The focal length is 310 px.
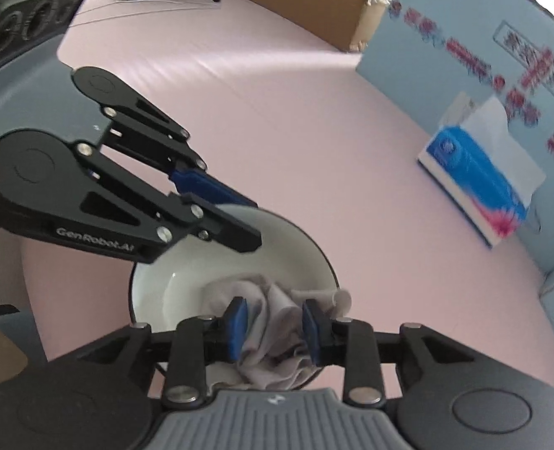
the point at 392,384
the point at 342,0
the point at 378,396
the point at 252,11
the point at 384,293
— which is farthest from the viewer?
the point at 252,11

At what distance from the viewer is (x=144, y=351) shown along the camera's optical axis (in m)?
0.077

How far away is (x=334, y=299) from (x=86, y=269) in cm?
16.4

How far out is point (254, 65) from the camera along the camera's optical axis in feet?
1.325

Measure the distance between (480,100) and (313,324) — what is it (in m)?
0.436

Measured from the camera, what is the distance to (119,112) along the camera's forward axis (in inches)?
5.85

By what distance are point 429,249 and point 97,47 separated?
0.506 meters

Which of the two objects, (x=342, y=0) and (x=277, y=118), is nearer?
(x=277, y=118)

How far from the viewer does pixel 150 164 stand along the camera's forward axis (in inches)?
6.78

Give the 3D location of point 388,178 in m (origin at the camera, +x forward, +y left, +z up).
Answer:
(0.338, -0.127, 0.054)

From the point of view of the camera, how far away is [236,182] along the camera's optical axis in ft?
0.878

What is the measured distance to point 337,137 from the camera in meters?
0.352

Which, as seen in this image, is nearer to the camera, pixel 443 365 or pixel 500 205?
pixel 443 365

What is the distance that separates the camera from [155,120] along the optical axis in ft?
0.560

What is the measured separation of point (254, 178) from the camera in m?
0.276

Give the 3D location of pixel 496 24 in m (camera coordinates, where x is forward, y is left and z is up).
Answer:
(0.281, -0.306, 0.280)

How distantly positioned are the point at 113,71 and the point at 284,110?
223 mm

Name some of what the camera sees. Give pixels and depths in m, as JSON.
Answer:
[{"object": "white bowl", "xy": [170, 281], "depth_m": 0.149}]
